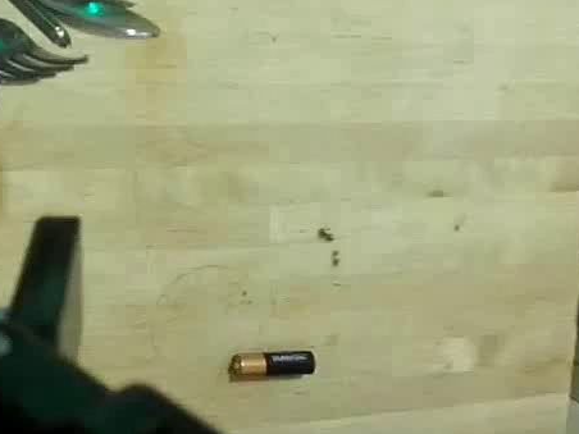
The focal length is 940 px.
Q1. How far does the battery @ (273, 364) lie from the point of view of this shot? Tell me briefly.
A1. Somewhere near 0.569 m.

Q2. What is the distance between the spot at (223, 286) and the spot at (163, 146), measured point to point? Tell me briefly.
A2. That's roughly 0.092 m.

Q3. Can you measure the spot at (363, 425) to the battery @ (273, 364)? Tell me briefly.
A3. ~0.084 m

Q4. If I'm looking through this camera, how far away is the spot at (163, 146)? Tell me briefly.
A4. The camera is 0.516 m from the spot at (163, 146).

